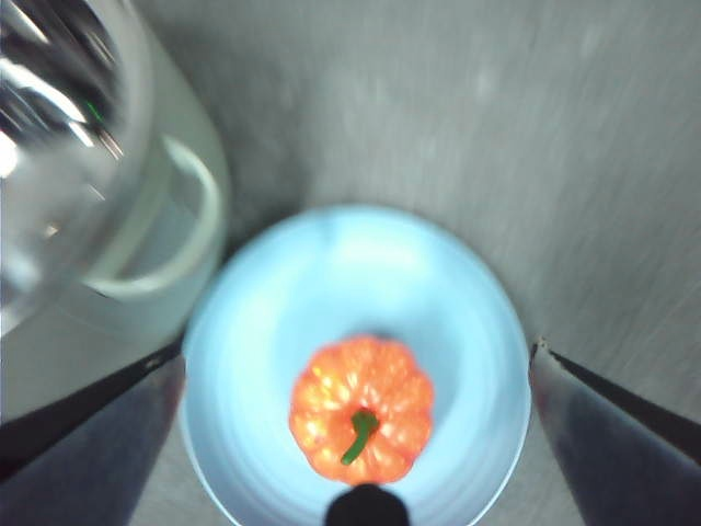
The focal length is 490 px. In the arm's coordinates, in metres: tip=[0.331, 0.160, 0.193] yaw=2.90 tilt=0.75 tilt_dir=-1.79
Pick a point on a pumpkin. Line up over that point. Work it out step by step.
Pumpkin: pixel (362, 422)
Going straight down, the gripper lands at: (361, 402)
Gap right in the image ~ 0.000 m
Gap up in the image ~ -0.009 m
Image right, in the arm's axes = (cos(yaw), sin(yaw)) = (cos(2.90), sin(2.90)) = (-0.971, 0.239)
Image up, in the arm's axes = (-sin(yaw), cos(yaw)) = (-0.239, -0.971)
Move = gap right * image right + gap up * image up = 0.000 * (-0.971, 0.239) + (-0.009) * (-0.239, -0.971) = (0.002, 0.009) m
New position = tip + move = (0.331, 0.160) + (0.002, 0.009) = (0.333, 0.169) m
Length of the move = sqrt(0.002**2 + 0.009**2) = 0.009 m
Already lined up (within 0.02 m)? 0.009 < 0.02, so yes
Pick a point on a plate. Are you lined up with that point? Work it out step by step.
Plate: pixel (351, 274)
Going straight down, the gripper lands at: (361, 402)
Gap right in the image ~ -0.007 m
Gap up in the image ~ 0.085 m
Image right, in the arm's axes = (cos(yaw), sin(yaw)) = (cos(2.90), sin(2.90)) = (-0.971, 0.239)
Image up, in the arm's axes = (-sin(yaw), cos(yaw)) = (-0.239, -0.971)
Move = gap right * image right + gap up * image up = -0.007 * (-0.971, 0.239) + 0.085 * (-0.239, -0.971) = (-0.014, -0.084) m
New position = tip + move = (0.331, 0.160) + (-0.014, -0.084) = (0.317, 0.076) m
Length of the move = sqrt((-0.014)**2 + (-0.084)**2) = 0.085 m
Lined up (within 0.02 m)? 0.085 >= 0.02, so no
